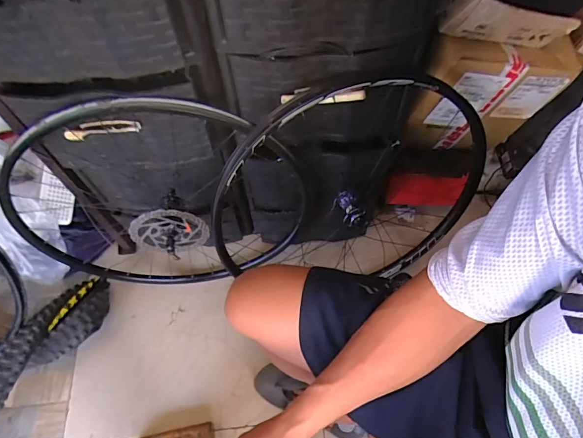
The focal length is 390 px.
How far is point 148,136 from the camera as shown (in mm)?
674

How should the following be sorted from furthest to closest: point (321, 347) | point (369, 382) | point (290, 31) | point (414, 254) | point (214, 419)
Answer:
point (414, 254) → point (214, 419) → point (290, 31) → point (321, 347) → point (369, 382)

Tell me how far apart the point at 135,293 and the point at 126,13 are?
2.480 ft

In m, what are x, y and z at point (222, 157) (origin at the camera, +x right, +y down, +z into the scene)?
(-0.146, -0.129, 0.828)

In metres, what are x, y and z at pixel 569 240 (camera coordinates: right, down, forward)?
(0.190, 0.015, 0.262)

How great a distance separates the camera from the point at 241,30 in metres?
0.568

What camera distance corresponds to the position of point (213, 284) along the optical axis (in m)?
1.054

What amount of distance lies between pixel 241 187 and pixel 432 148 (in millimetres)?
459

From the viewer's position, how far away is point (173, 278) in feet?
3.495

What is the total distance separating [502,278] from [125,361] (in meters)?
0.921

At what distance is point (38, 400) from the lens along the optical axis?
36.72 inches

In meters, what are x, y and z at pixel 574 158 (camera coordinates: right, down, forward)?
(0.176, -0.037, 0.239)

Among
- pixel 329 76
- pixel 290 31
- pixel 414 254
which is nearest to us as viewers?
pixel 290 31

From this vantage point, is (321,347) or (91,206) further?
(91,206)

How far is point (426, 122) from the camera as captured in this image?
83.7 cm

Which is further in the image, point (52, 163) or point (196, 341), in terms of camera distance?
point (196, 341)

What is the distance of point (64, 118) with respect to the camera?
602 millimetres

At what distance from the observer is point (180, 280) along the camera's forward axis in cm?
106.9

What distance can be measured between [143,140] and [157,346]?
1.816 feet

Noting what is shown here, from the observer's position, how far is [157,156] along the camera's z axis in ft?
2.383

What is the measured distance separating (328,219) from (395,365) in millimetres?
585

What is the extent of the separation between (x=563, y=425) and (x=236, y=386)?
759 mm

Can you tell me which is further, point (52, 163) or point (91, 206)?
point (91, 206)
